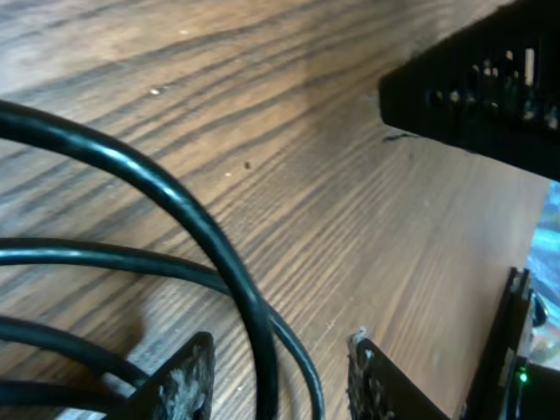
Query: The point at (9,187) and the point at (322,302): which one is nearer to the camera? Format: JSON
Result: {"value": "point at (9,187)"}
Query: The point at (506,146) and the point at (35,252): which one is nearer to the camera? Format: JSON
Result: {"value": "point at (35,252)"}
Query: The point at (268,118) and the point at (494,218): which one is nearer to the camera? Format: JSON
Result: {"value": "point at (268,118)"}
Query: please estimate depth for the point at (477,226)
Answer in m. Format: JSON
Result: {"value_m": 0.341}
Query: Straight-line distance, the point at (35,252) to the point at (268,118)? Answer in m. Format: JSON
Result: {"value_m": 0.077}
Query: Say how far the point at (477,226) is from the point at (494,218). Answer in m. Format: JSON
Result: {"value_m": 0.062}
